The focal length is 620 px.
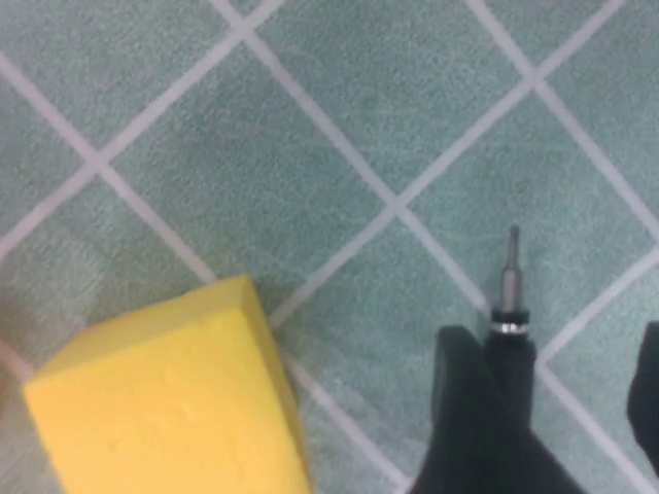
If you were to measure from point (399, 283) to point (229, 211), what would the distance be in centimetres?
4.4

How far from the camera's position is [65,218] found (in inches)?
5.53

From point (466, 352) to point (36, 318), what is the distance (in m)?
0.096

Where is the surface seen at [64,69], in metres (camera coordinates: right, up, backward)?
(-0.057, 0.041, -0.138)

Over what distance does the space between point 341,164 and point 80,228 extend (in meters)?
0.061

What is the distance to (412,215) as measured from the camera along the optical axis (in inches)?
5.79

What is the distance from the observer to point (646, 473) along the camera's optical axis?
0.158 meters

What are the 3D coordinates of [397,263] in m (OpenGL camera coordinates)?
(0.019, -0.002, -0.148)

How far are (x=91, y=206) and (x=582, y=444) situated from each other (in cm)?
13.2

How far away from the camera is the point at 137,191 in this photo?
5.56 inches

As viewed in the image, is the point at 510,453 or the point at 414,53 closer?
the point at 510,453

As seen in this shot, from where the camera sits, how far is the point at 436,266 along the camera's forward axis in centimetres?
14.9

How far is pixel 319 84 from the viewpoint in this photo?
0.143 m

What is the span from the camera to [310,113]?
143 mm

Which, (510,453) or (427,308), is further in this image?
(427,308)

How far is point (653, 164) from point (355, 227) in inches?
2.91

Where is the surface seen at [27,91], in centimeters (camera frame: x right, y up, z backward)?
(-6.5, 3.6, -13.8)

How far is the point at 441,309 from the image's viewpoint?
150mm

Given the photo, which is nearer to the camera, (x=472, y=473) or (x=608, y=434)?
(x=472, y=473)

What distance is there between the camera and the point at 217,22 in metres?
0.140
